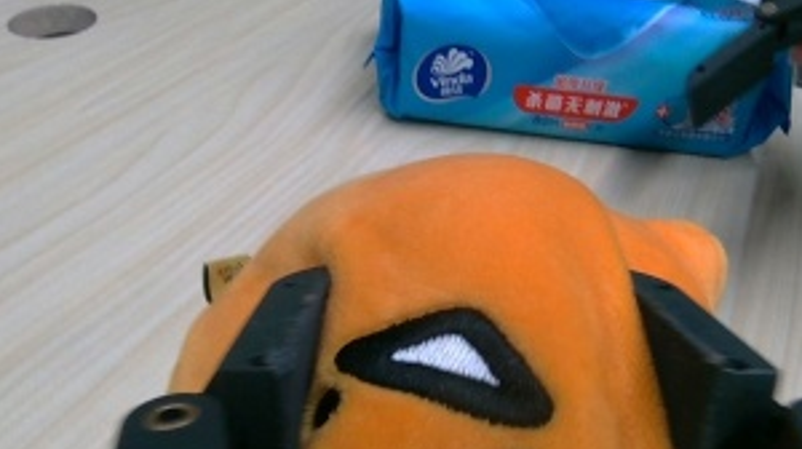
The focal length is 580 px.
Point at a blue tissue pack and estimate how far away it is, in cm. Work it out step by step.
Location: (522, 49)
Endpoints: (380, 27), (789, 76)
Size in pixels = sqrt((789 - 380)**2 + (76 - 27)**2) = 412 px
Real size ~ 19.9 cm
Depth = focal length * real size / size in pixels = 580 * 19.9 / 412 = 28.0 cm
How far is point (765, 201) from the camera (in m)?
0.283
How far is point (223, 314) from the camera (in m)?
0.113
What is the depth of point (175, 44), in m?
0.347
